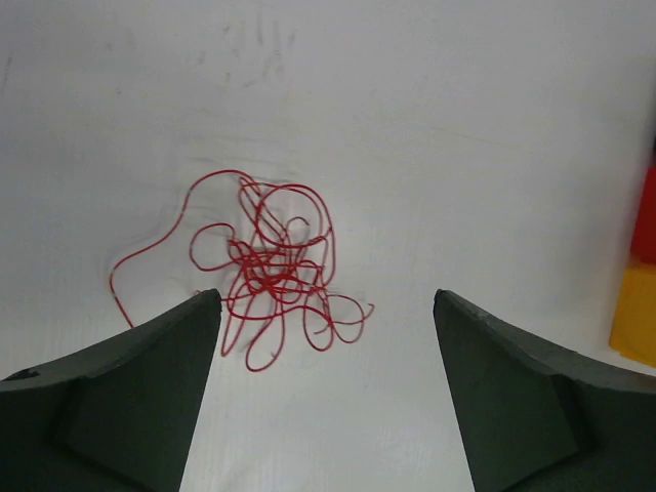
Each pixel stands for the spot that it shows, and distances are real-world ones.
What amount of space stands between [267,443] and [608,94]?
449 millimetres

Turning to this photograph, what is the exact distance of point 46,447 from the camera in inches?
2.35

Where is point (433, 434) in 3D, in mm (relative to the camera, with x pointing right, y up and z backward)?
(94, -168, -369)

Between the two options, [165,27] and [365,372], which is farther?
[365,372]

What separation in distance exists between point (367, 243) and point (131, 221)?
6.11 inches

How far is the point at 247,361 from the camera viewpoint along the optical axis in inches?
10.50

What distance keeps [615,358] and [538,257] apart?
234 mm

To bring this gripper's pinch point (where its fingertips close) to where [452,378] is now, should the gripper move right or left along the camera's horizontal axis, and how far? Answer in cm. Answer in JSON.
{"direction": "right", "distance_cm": 4.0}

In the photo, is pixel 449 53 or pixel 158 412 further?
pixel 449 53

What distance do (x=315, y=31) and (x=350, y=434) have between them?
11.52 inches

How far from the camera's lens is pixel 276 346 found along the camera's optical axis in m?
0.28

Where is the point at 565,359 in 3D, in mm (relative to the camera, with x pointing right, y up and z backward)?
(48, -22, -82)

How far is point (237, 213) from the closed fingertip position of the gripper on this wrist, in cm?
11.7

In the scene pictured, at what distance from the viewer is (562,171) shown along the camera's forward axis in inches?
15.10

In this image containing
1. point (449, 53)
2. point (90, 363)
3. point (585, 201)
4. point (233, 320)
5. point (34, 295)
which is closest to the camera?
point (90, 363)

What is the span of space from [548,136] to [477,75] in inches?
4.18

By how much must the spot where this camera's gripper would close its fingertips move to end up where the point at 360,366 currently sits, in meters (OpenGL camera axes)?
(0.024, -0.071, -0.163)

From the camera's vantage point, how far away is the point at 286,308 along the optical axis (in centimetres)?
27.2

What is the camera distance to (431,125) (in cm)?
30.0

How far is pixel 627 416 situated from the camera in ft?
0.17

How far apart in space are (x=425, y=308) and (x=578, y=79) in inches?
10.20

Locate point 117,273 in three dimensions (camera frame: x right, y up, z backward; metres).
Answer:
(-0.117, -0.011, -0.219)

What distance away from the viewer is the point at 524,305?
0.40 metres

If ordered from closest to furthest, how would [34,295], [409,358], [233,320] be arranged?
[34,295] < [233,320] < [409,358]

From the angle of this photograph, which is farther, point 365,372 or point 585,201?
point 585,201

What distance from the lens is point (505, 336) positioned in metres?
0.10

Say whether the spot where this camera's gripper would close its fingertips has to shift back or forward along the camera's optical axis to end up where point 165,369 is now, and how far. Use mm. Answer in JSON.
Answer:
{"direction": "back", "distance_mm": 50}
